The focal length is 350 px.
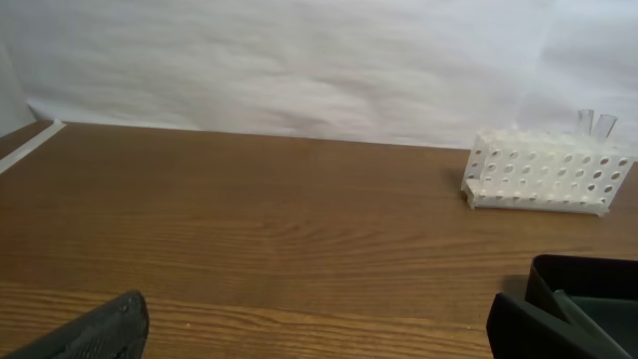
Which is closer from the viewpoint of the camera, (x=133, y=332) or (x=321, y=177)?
(x=133, y=332)

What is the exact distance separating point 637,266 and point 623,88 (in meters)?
0.384

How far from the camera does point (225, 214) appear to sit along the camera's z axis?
1.403 feet

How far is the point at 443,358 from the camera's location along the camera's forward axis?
273 mm

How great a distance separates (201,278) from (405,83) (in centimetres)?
43.8

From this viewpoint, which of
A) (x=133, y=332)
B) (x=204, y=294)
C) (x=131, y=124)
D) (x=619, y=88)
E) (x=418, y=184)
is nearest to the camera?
(x=133, y=332)

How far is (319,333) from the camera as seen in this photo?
288 millimetres

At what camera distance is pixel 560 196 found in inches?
17.82

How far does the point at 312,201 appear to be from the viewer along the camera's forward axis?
1.513 feet

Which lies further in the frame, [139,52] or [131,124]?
[131,124]

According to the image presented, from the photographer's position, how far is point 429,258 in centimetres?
37.5

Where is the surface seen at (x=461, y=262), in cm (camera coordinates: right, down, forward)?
(15.2, 8.8, 37.2)

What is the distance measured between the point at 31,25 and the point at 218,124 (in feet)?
1.127

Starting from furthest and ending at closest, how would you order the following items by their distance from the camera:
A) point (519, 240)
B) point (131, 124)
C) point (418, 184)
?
point (131, 124) → point (418, 184) → point (519, 240)

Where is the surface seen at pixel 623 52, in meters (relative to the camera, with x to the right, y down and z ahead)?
(0.463, -0.193, 0.536)

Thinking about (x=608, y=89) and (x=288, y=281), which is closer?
(x=288, y=281)

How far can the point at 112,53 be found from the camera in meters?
0.595

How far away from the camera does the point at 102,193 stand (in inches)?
17.94

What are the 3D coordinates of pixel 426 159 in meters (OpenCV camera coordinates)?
(0.180, -0.033, 0.587)

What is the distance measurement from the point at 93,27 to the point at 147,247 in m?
0.431

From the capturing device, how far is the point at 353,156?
58.7 cm

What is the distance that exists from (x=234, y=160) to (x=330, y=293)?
0.303 metres

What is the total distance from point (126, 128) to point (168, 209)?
0.304 meters
